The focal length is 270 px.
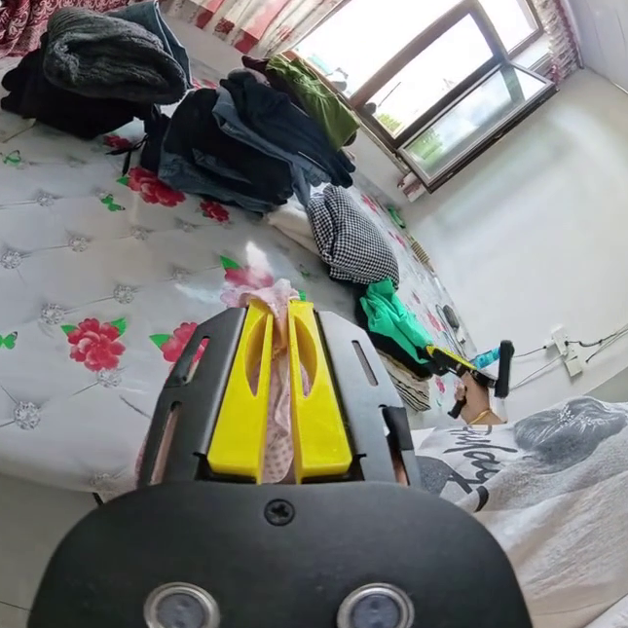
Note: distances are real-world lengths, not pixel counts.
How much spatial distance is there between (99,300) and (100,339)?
63 millimetres

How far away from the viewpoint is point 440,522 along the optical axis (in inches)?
1.85

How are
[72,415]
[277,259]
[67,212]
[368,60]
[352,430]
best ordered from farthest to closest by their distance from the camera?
1. [368,60]
2. [277,259]
3. [67,212]
4. [72,415]
5. [352,430]

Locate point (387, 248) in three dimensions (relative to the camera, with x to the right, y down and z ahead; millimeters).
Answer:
(239, -208, 856)

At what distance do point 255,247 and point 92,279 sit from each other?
1.293 ft

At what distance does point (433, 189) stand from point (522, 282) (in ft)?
3.61

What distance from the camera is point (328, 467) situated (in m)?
0.06

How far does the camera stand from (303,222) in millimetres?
759

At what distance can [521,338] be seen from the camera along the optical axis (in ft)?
5.33

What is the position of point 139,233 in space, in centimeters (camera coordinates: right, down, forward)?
(-31.9, -14.7, 42.4)

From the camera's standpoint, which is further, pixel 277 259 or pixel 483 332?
pixel 483 332

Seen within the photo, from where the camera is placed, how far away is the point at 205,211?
58.4 centimetres

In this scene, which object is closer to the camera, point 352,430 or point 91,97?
point 352,430

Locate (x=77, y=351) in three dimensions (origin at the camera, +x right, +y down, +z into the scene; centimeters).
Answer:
(-29.7, 5.3, 26.3)

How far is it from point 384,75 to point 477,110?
0.84m

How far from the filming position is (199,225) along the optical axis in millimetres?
545

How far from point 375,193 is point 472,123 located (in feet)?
3.62

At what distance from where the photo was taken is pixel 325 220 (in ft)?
2.49

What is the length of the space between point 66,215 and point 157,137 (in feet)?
1.09

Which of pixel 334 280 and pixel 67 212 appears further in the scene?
pixel 334 280

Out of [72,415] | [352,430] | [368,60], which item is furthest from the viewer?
[368,60]

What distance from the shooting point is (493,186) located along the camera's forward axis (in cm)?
183.2

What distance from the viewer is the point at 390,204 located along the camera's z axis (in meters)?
2.49
